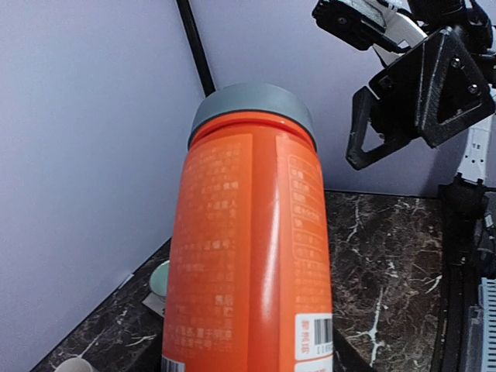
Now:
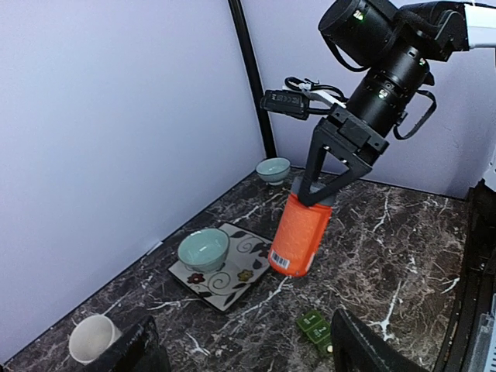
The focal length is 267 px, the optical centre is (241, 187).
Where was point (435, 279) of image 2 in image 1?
[417, 280]
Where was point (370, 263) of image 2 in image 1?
[349, 273]
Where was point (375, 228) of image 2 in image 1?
[349, 237]
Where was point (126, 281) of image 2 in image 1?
[101, 318]
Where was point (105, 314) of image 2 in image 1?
[83, 354]
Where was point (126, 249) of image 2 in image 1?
[97, 285]
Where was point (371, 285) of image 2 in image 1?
[353, 296]
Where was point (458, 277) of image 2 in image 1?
[440, 275]
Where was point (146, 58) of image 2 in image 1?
[102, 85]
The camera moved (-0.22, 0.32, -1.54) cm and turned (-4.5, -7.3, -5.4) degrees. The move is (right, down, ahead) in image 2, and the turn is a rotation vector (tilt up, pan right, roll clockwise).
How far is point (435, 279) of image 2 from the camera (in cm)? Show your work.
Same point in image 1: (417, 280)
Lens distortion: too large to triangulate
Depth ≈ 39.3 cm
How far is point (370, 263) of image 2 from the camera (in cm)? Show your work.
Same point in image 1: (349, 273)
Lens distortion: too large to triangulate
Depth ≈ 48.6 cm
